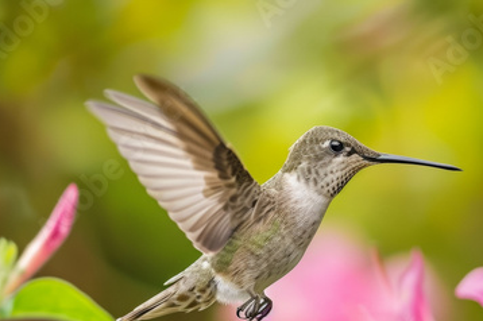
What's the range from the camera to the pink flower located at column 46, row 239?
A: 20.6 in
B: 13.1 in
B

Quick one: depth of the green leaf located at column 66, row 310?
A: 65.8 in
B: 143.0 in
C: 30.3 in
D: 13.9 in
D

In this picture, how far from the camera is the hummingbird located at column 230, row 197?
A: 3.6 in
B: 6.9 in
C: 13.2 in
C

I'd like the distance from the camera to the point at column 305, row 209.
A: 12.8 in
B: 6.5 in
A

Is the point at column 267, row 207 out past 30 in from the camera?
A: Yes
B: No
B

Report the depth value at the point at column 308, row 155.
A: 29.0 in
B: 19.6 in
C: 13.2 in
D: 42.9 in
C

